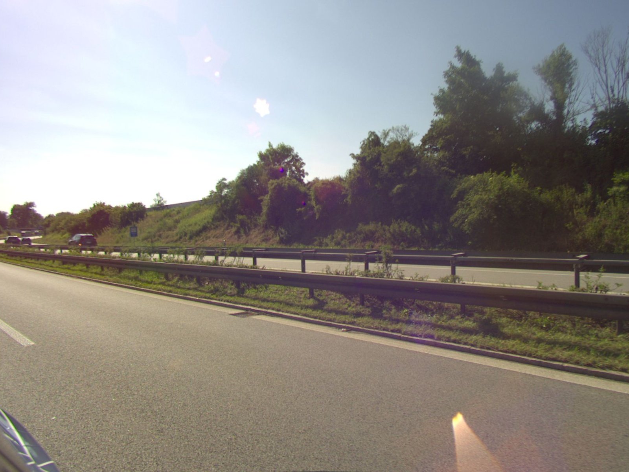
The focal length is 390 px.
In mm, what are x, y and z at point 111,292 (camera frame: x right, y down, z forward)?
(-6196, 1668, 12146)

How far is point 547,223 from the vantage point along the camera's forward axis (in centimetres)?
2108

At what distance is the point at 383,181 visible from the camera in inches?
1150

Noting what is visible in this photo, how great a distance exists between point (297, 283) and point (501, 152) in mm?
23864

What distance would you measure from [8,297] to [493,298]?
12.7 metres

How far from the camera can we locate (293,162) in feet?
157

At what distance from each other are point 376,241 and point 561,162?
12450 mm

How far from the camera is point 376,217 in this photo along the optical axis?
2985cm

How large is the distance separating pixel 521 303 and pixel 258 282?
5.59 m

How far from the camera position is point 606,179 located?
21.2 m

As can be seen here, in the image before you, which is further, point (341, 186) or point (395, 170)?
point (341, 186)

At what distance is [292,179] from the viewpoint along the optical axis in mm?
45266

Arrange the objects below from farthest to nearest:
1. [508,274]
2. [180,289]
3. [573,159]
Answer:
[573,159]
[180,289]
[508,274]

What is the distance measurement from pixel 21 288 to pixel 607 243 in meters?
24.2

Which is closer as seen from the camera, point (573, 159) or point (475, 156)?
point (573, 159)

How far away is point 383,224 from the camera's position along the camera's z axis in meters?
28.7

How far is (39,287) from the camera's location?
13775 millimetres

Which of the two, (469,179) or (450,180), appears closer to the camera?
(469,179)

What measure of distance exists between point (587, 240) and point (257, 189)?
32826mm

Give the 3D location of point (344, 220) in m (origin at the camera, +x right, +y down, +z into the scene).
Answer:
(2.51, -1.30, 32.76)

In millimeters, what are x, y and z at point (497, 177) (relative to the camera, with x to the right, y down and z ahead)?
(12512, -3870, 26438)

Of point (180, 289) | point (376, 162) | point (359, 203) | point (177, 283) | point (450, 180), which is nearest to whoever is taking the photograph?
point (180, 289)

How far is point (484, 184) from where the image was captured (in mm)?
23395
